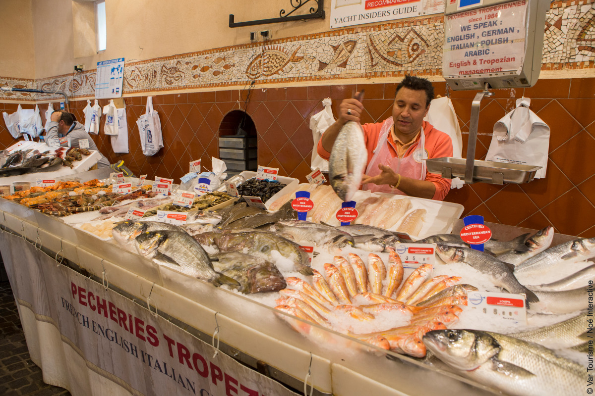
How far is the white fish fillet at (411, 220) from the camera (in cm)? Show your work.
Opposite edges: (421, 208), (410, 235)
True size: about 19.8 cm
Size in pixels = sqrt((421 - 410)^2 + (235 - 208)^2) = 29 px
Focal length: about 360 px
Distance = focal length * true size / size in pixels = 360 * 19.8 / 29 = 245.8 cm
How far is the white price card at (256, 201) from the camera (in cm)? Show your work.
Opposite edges: (242, 195), (267, 209)
True size: about 23.7 cm
Size in pixels = sqrt((267 - 242)^2 + (209 - 195)^2) = 29 px
Distance = focal length * true size / size in pixels = 360 * 23.7 / 29 = 294.2 cm
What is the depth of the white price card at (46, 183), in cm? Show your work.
Opposite edges: (36, 182), (55, 183)
True size: about 24.9 cm
Size in pixels = sqrt((55 - 36)^2 + (183 - 182)^2) = 19 px
Distance = focal length * true size / size in pixels = 360 * 24.9 / 19 = 471.8 cm
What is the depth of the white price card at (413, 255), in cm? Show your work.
Opposite edges: (395, 251), (434, 252)
True size: about 18.7 cm
Size in pixels = sqrt((434 - 395)^2 + (252 - 251)^2) = 39 px
Distance = focal length * true size / size in pixels = 360 * 18.7 / 39 = 172.6 cm
